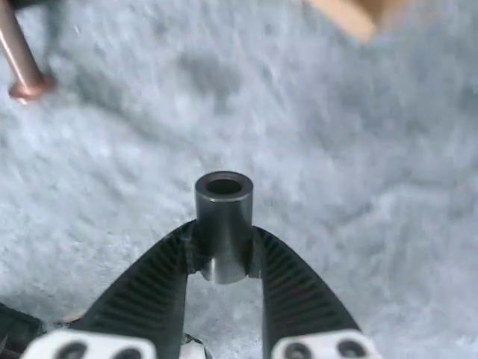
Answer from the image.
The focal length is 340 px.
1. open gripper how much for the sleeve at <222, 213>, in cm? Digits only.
2.3
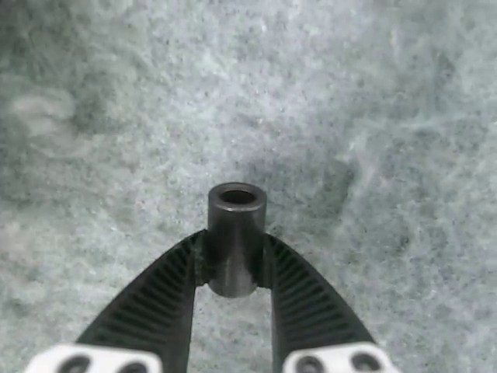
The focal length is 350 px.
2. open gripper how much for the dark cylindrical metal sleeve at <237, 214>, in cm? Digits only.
1.9
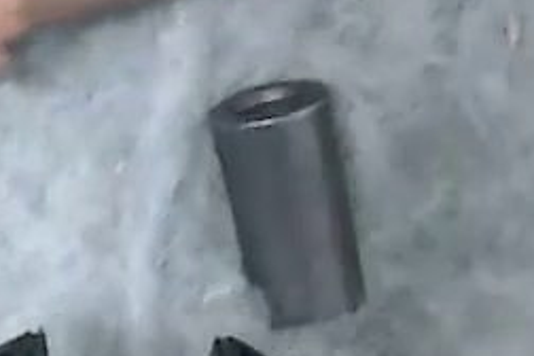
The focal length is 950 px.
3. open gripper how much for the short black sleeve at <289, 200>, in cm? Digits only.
1.8
